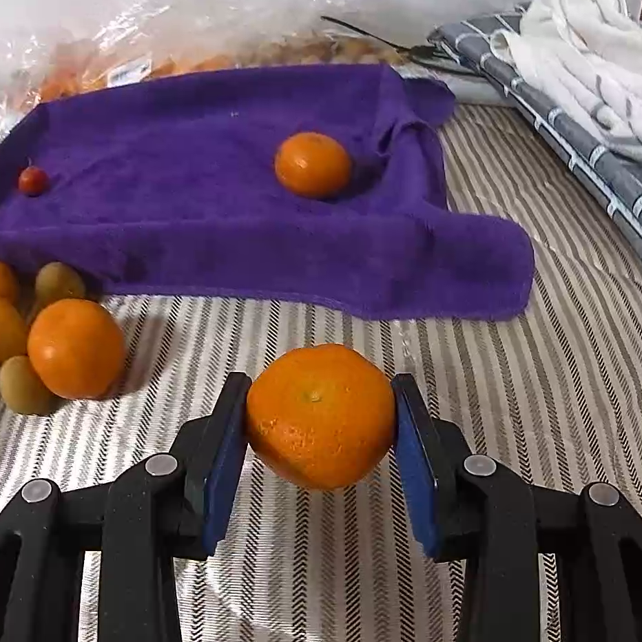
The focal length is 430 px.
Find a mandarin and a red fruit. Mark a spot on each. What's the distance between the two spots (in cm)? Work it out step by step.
Mandarin: at (313, 164), depth ≈ 21.5 cm
Red fruit: at (32, 180), depth ≈ 25.9 cm
Gap across the image ≈ 21.3 cm
Depth gap = 25.9 − 21.5 = 4.4 cm
Distance = √(gap across the image² + depth gap²) = √(21.3² + 4.4²) = 21.7 cm
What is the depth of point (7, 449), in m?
0.138
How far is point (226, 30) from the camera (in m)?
0.362
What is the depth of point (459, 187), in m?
0.248
